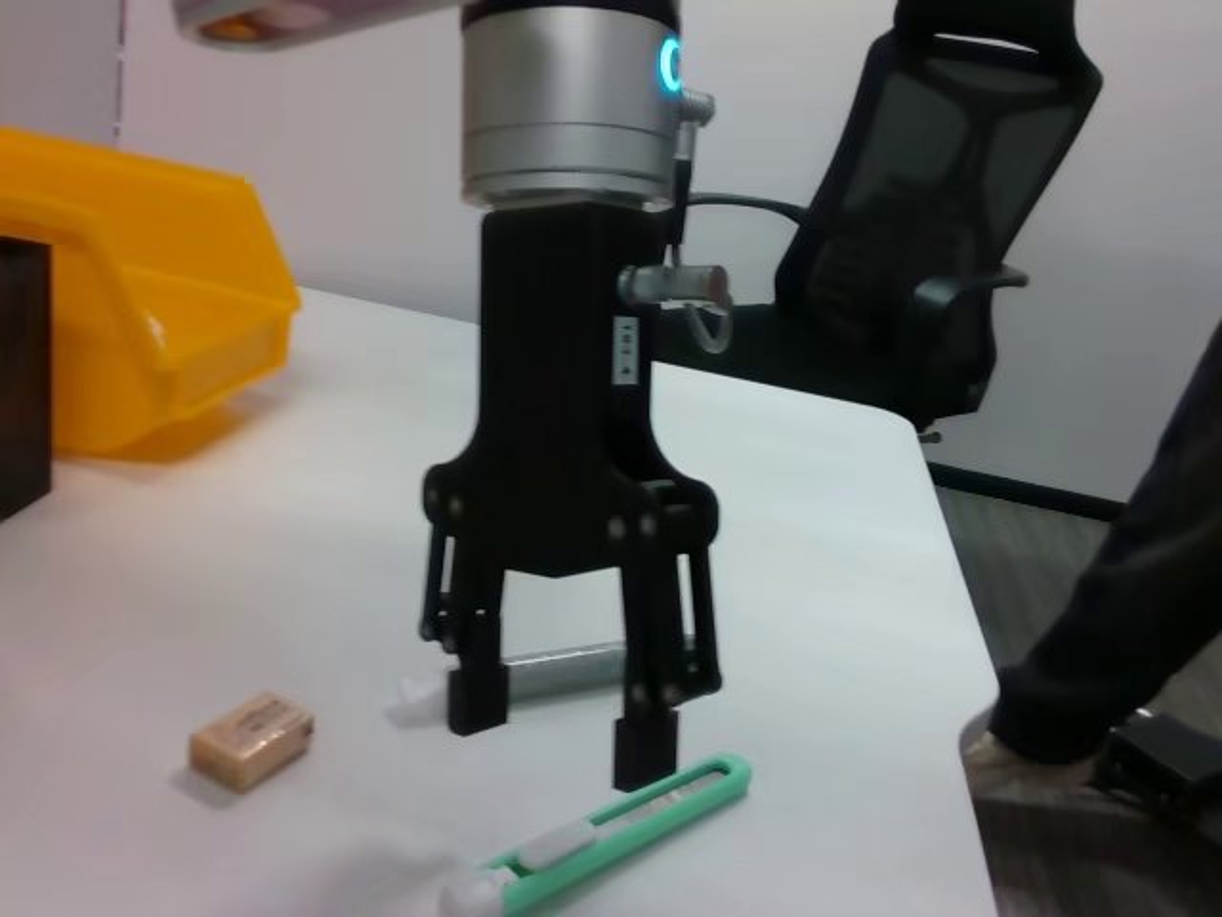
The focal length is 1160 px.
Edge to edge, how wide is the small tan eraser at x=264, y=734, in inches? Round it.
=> The physical width of the small tan eraser at x=264, y=734 comes out to 1 inch.
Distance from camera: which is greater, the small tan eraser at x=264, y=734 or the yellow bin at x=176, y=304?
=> Ranking the small tan eraser at x=264, y=734 and the yellow bin at x=176, y=304 by depth, the farther comes out as the yellow bin.
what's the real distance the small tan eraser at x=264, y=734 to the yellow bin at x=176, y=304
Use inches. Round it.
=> Going straight from the small tan eraser at x=264, y=734 to the yellow bin at x=176, y=304 covers 14 inches.
